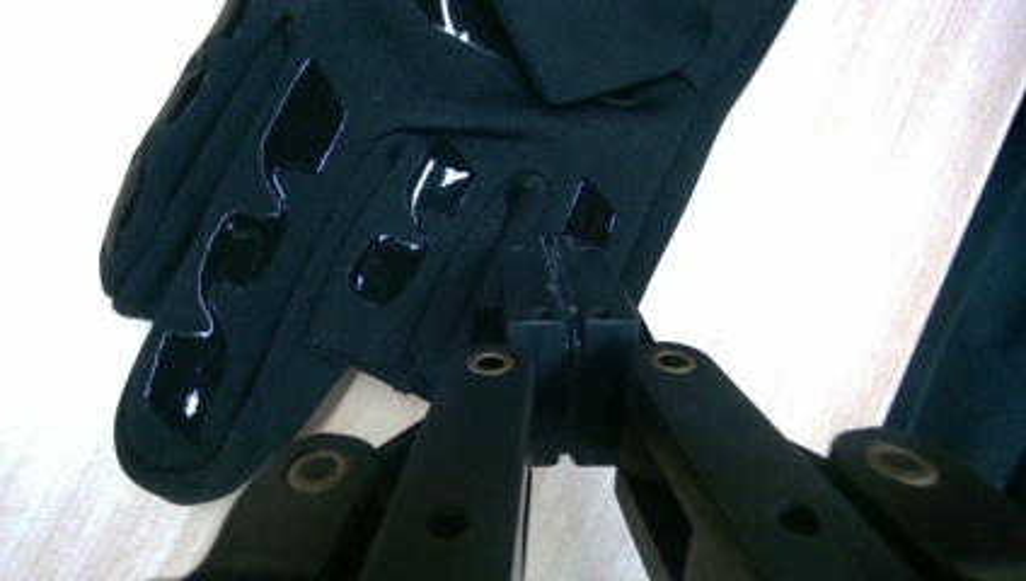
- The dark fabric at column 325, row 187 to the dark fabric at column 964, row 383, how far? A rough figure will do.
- Approximately 21 cm.
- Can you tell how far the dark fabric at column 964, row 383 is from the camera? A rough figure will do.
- Approximately 17 cm.
